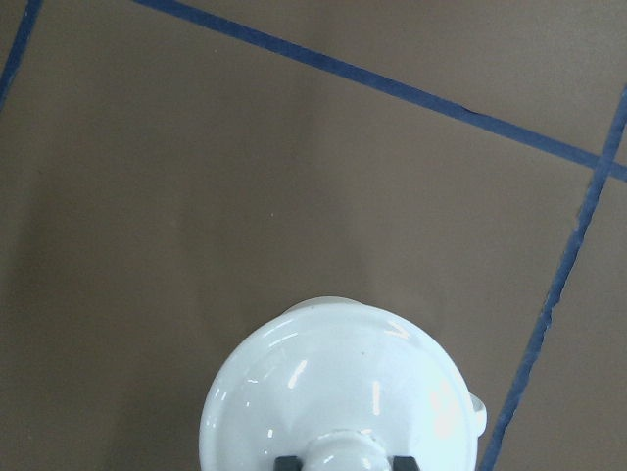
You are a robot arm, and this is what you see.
range to the spot at pixel (571, 183) - 30cm
depth of the spot at pixel (202, 227) - 31cm
camera depth of the spot at pixel (441, 20) - 30cm
camera range to the spot at pixel (66, 269) - 31cm
range to the spot at pixel (171, 265) - 31cm
depth at the spot at pixel (355, 177) - 31cm
the spot at pixel (566, 159) depth estimate - 30cm
